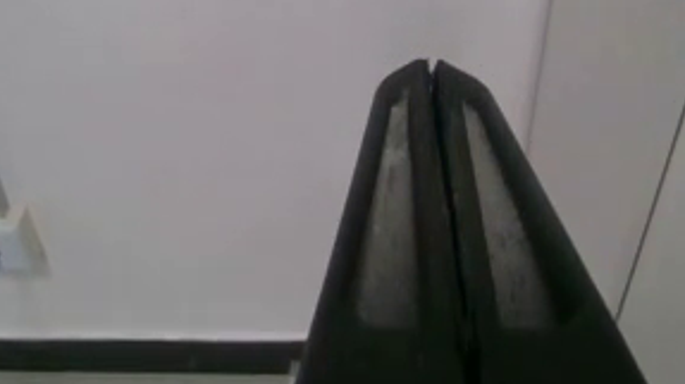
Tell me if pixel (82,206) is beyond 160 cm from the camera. No
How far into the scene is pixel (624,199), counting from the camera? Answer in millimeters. Approx. 413 mm
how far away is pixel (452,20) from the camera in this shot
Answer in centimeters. Approx. 58.2 cm
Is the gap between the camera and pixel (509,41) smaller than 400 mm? No
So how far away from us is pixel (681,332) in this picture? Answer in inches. Approx. 17.9 in
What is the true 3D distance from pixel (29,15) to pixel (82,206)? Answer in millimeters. Approx. 205 mm
